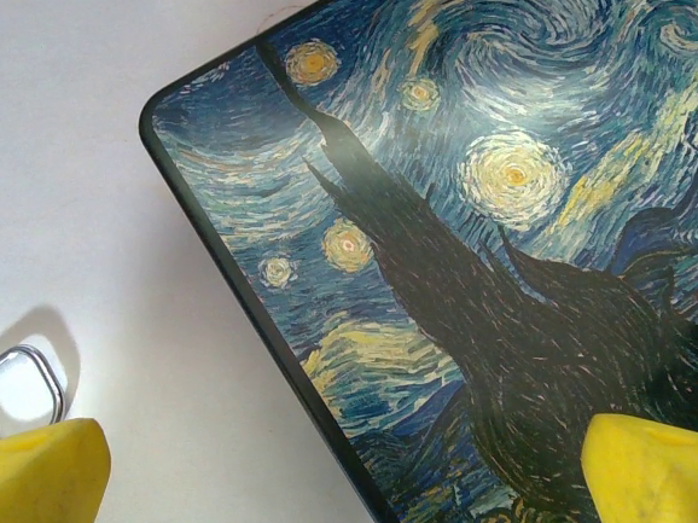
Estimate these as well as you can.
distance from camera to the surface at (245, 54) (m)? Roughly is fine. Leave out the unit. 0.16
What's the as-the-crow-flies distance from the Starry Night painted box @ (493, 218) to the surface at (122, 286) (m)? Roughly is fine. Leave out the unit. 0.17
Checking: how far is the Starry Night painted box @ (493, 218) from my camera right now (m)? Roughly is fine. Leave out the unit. 0.14
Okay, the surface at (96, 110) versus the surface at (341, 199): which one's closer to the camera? surface at (341, 199)
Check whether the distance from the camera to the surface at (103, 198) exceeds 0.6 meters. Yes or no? no
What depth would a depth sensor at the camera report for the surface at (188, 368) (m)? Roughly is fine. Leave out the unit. 0.21
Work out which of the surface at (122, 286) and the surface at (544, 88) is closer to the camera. surface at (544, 88)
